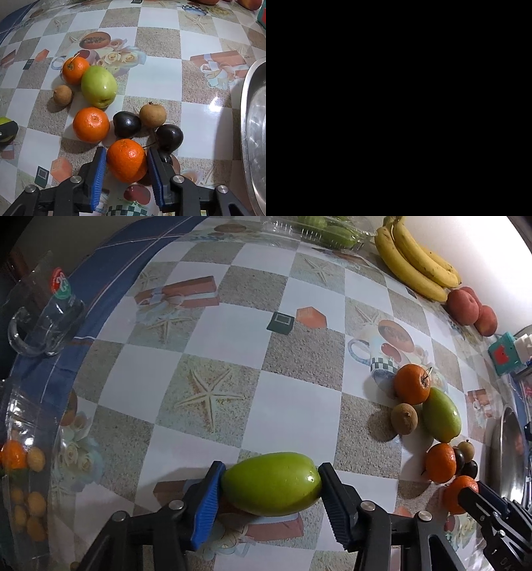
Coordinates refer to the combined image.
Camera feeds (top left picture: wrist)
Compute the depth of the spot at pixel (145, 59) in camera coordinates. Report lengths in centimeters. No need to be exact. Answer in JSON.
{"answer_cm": 19}
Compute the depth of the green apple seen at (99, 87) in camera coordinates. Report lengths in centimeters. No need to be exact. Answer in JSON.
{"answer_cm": 15}
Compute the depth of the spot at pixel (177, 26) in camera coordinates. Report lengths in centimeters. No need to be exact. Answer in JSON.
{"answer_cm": 21}
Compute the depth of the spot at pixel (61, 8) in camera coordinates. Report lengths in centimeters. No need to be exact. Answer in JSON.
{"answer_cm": 29}
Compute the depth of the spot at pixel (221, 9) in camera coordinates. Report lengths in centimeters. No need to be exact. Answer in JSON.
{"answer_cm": 23}
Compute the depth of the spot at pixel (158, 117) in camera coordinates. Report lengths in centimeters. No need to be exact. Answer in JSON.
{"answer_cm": 14}
